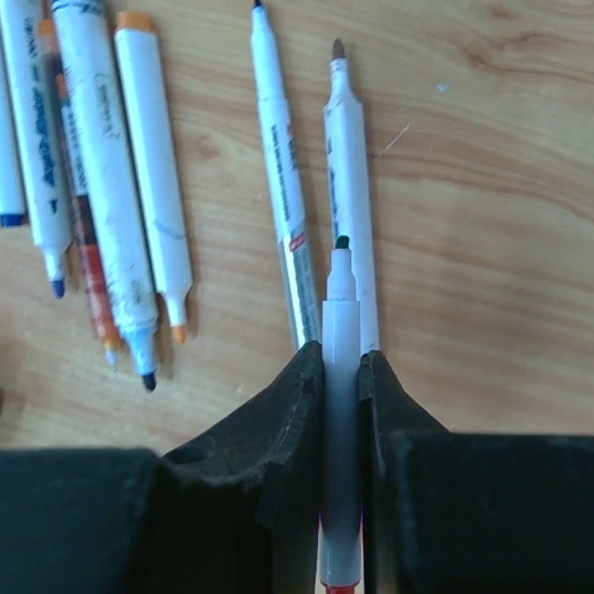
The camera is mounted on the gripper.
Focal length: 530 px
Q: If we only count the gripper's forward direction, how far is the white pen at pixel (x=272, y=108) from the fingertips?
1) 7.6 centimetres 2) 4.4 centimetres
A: 1) 7.6 centimetres
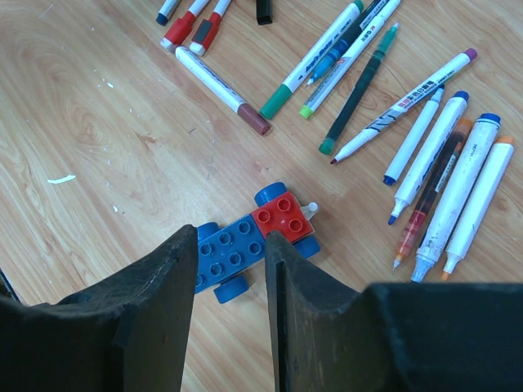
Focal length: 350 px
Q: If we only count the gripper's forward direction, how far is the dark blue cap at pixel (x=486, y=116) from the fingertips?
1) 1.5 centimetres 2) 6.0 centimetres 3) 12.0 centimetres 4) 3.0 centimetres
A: 3) 12.0 centimetres
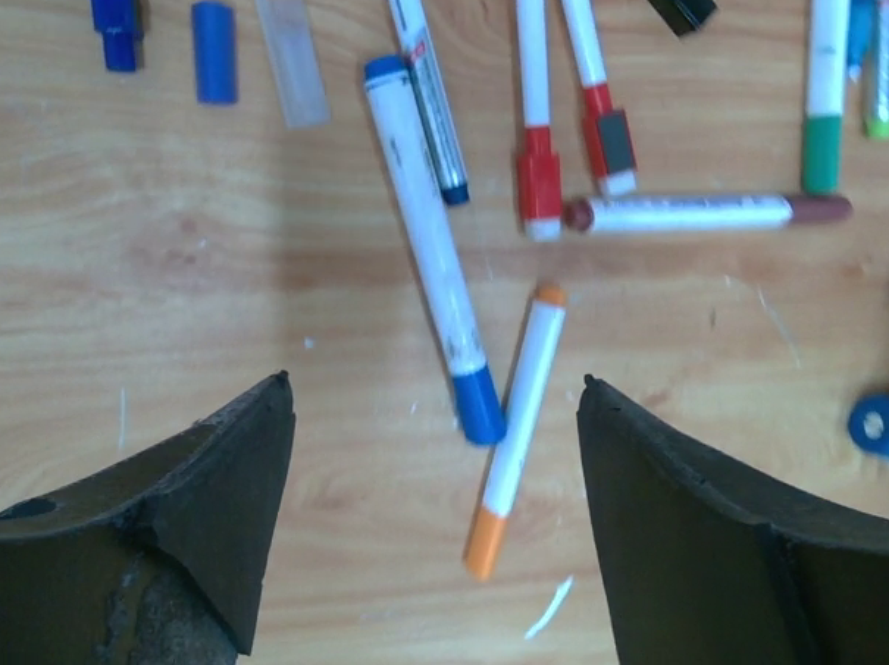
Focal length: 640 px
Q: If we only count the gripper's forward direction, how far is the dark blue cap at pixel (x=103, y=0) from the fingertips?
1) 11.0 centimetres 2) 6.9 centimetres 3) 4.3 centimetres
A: 1) 11.0 centimetres
